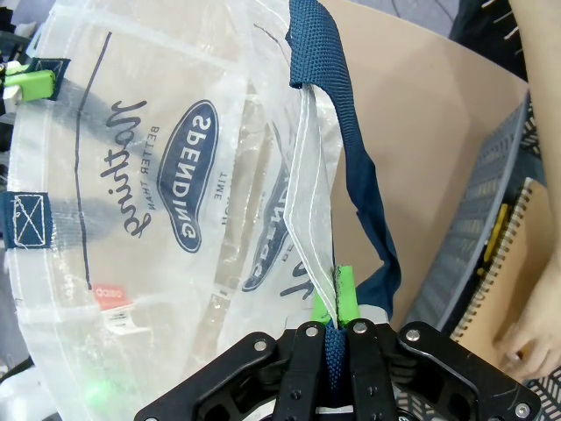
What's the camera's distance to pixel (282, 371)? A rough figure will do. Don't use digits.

Ten centimetres

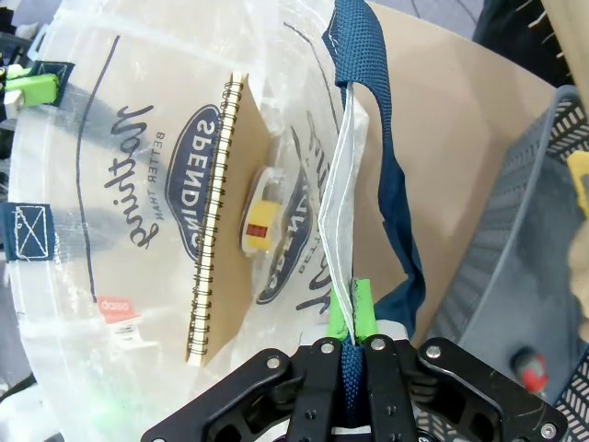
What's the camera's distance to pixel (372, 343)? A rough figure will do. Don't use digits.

Ten centimetres

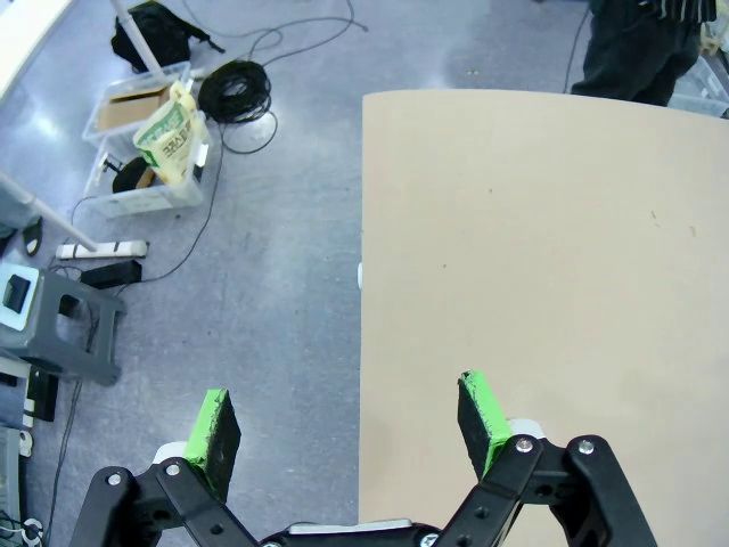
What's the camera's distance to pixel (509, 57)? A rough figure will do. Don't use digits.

One hundred seventy centimetres

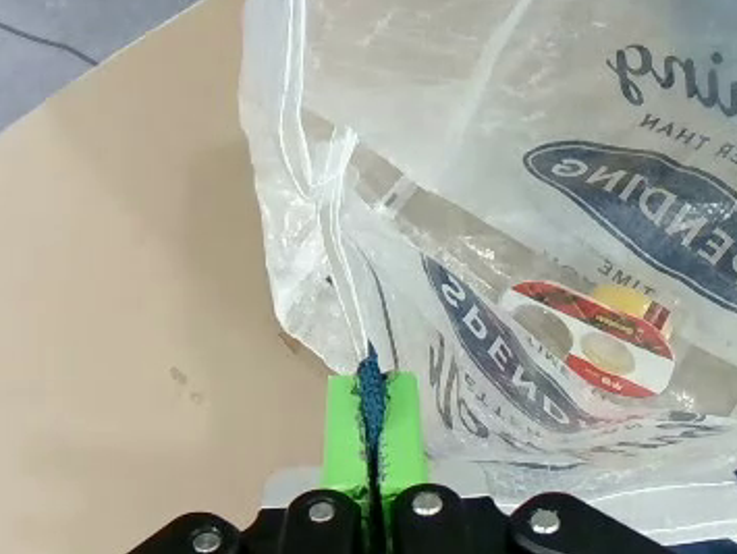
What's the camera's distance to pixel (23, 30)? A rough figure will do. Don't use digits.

One hundred thirty-nine centimetres

